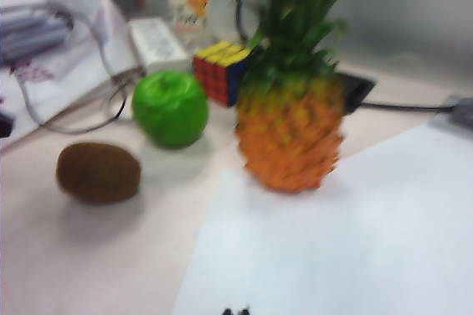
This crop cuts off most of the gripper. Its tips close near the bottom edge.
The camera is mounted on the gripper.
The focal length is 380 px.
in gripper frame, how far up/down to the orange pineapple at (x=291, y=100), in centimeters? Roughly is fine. Down by 3 centimeters.
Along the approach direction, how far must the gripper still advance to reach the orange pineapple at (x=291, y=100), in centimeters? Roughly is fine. 22 centimeters.
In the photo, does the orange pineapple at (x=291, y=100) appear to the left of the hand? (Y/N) N.
